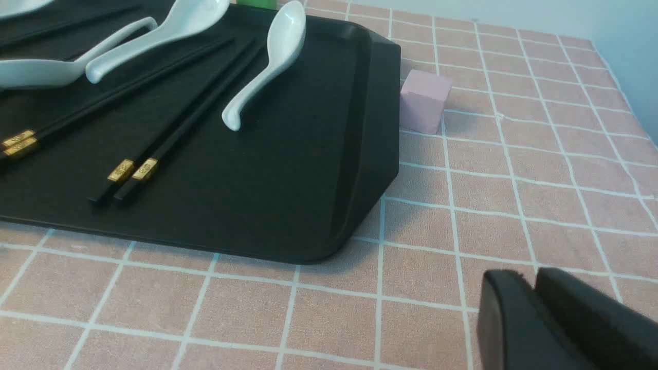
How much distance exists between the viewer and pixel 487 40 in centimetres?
50.8

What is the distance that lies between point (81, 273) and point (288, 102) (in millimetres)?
203

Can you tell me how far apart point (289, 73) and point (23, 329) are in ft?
0.92

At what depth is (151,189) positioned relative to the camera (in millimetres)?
308

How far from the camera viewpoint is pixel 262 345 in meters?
0.24

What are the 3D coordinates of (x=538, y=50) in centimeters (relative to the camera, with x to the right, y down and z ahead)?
(21.3, -15.3, 49.9)

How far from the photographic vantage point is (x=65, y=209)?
28.9 centimetres

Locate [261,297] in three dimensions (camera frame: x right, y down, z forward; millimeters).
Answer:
(-43, 59, 261)

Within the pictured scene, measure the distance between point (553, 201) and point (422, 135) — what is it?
0.11 meters

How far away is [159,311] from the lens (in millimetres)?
252

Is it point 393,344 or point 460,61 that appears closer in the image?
point 393,344

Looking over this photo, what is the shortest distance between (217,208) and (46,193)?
107 mm

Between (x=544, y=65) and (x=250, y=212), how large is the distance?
35.0cm

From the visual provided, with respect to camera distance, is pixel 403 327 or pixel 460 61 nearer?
pixel 403 327

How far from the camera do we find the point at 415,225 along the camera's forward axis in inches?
12.11

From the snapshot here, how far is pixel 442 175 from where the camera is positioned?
344mm

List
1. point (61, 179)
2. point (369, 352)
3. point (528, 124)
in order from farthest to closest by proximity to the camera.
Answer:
point (528, 124), point (61, 179), point (369, 352)

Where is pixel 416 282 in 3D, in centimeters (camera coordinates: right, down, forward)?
(4.6, 5.3, 27.5)

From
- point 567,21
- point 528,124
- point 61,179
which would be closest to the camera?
point 61,179

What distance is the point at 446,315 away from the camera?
10.30 inches

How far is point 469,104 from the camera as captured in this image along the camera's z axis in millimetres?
417

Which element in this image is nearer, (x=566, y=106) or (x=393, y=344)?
(x=393, y=344)

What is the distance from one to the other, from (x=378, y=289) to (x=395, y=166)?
0.08 metres
